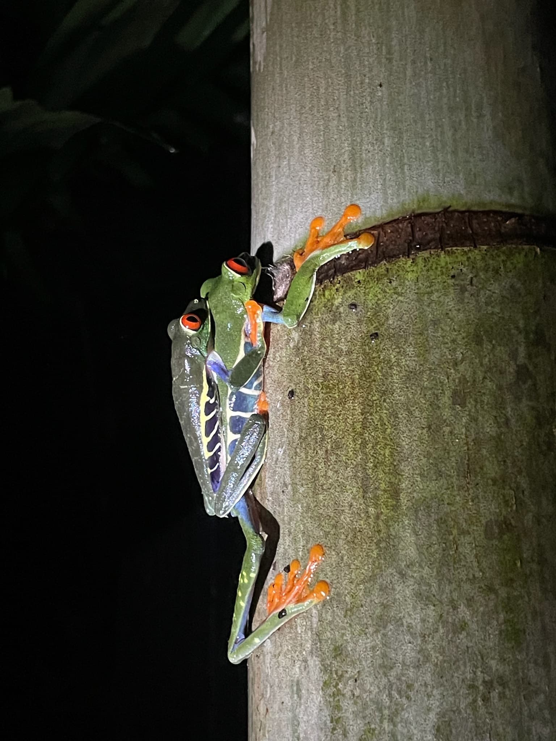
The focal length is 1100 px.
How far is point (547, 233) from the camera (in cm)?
19.3
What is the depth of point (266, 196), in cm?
22.0
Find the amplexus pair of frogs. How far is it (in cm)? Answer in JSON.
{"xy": [242, 413], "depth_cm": 26.5}
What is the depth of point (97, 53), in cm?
36.3
